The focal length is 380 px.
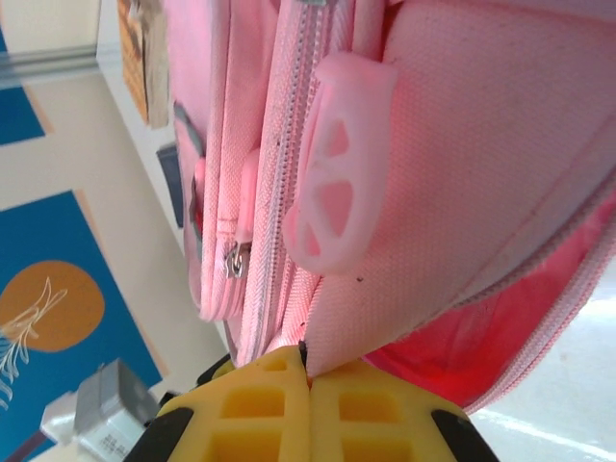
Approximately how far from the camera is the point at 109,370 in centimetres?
20.5

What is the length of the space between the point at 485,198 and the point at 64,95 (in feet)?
2.764

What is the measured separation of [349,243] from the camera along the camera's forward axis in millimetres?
73

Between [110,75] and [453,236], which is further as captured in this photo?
[110,75]

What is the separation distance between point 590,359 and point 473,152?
183mm

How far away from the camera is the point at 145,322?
746 millimetres

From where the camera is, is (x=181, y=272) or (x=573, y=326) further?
(x=181, y=272)

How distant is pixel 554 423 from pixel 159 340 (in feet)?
2.299

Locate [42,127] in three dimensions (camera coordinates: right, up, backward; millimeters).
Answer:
(-484, 190, -687)

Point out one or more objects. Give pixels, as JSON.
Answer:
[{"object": "pale rubber tag", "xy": [337, 184]}]

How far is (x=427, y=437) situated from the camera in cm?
5.6

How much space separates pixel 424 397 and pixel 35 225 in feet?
2.578

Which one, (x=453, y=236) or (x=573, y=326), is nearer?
(x=453, y=236)

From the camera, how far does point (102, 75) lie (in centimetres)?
73.9

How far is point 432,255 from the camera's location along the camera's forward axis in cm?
7.4

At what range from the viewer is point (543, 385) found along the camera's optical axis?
0.218m

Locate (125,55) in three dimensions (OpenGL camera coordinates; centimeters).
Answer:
(-24.4, 23.7, -50.6)

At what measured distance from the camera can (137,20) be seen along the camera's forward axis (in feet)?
1.358
